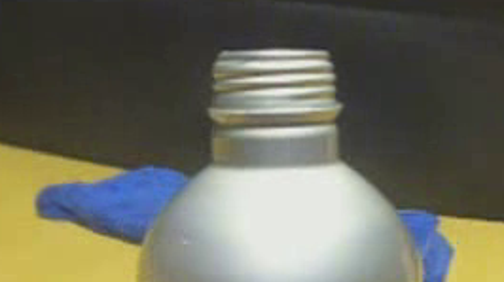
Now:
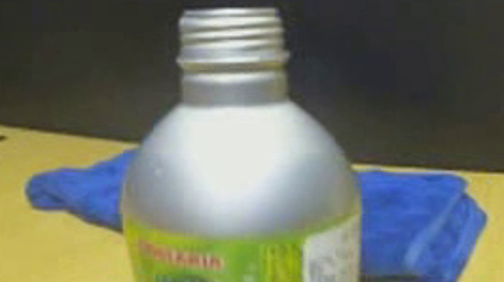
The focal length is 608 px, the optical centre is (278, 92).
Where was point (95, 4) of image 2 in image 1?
[102, 16]
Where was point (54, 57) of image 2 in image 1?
[41, 67]
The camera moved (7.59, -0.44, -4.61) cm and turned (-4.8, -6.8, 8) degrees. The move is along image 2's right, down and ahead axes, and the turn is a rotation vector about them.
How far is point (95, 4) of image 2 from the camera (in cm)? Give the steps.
Same point in image 1: (102, 16)
Lens distortion: too large to triangulate
Depth by eye: about 59.5 cm
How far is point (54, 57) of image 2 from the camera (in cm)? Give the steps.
Same point in image 1: (41, 67)
Lens distortion: too large to triangulate
Depth by eye: about 64.2 cm
